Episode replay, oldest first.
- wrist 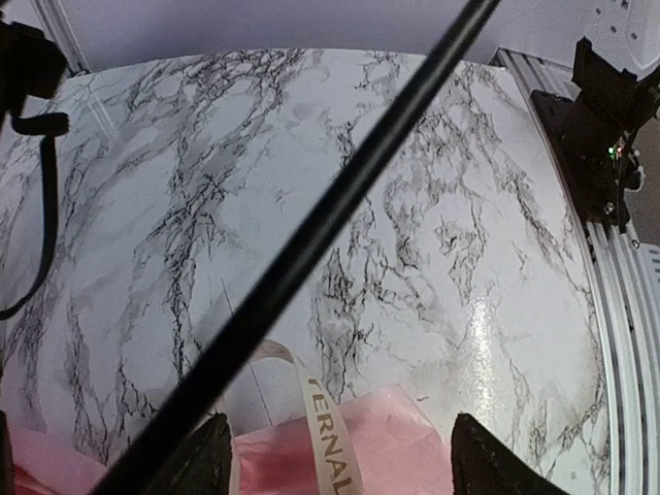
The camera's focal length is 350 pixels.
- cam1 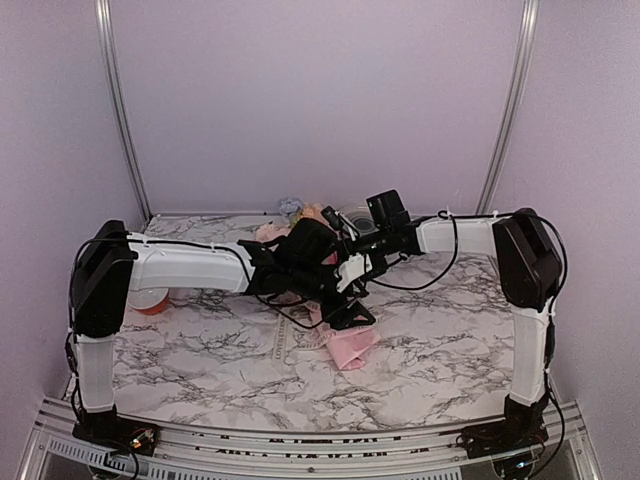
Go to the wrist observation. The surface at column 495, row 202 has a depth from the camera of 0.276 m.
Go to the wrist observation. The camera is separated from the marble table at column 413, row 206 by 0.273 m.
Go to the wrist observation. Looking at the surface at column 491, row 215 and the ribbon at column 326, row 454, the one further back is the surface at column 491, row 215.
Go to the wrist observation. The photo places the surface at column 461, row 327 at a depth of 0.224 m.
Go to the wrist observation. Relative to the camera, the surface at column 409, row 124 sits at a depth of 0.321 m.
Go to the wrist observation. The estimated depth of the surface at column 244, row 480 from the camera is 0.139 m.
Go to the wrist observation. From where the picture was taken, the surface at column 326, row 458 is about 0.122 m away.
